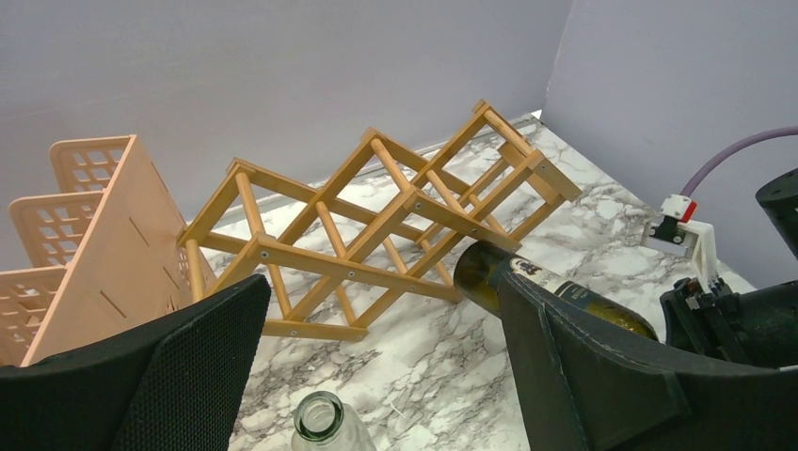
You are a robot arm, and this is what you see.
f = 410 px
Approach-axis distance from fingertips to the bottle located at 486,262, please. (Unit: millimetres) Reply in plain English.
Along the tool axis, the bottle located at 486,262 sits beyond the tool tip by 180 millimetres.
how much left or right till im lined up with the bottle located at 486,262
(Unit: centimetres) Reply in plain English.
Seen from the wrist camera, the bottle located at 486,262 is offset from the fingertips by 10.1 centimetres right.
